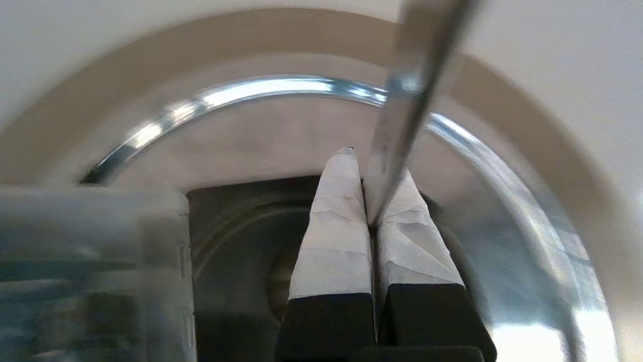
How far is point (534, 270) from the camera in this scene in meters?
0.18

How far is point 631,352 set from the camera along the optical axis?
0.561 ft

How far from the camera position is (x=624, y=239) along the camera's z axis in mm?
187

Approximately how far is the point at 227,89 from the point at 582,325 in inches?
7.88

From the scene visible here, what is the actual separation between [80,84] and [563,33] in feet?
0.85

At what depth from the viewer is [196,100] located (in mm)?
184

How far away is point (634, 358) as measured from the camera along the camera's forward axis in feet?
0.56

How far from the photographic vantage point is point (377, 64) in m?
0.20

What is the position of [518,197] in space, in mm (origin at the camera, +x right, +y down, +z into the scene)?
(97, 8, 189)

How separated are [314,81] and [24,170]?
0.14m

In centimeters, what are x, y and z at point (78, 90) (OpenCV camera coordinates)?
(-11.3, -4.2, 18.1)

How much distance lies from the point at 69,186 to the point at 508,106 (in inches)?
8.45

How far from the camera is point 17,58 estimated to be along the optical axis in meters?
0.18

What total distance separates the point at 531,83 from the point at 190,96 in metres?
0.18

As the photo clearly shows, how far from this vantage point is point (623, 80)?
215mm

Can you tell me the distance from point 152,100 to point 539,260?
199 millimetres

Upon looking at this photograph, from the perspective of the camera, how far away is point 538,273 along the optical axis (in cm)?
18.2

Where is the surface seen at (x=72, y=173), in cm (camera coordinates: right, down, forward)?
(-10.8, -0.3, 16.9)
